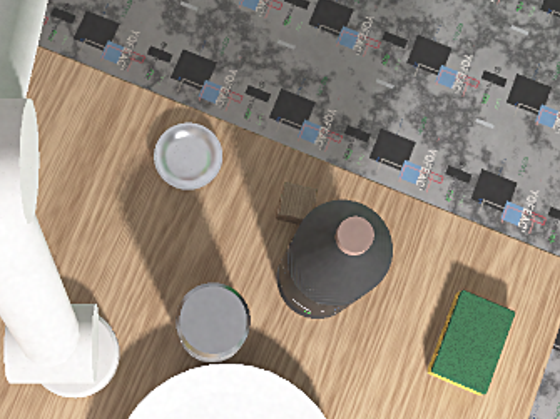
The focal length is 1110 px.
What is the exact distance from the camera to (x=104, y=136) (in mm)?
1231

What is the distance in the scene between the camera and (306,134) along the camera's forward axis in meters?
1.968

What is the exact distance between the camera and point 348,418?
47.09 inches

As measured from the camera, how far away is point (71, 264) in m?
1.203

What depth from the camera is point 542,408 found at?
191.3 cm

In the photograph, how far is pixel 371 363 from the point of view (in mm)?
1208

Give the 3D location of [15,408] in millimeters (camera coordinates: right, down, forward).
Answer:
(-280, 211, 1172)

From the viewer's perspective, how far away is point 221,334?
1092 millimetres

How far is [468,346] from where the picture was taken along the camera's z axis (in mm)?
1190

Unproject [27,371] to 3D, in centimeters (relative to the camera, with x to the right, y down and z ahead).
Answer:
(-22.0, 14.1, 96.3)
